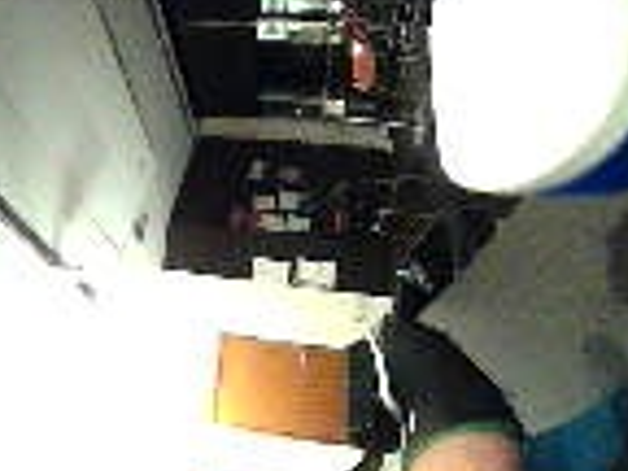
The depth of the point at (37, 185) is 1.81 metres.
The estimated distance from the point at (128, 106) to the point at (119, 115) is 0.19 metres.
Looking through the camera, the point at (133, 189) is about 3.20 metres away.
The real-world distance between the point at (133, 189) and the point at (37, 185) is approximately 1.40 metres.
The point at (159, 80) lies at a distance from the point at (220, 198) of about 1.73 metres.
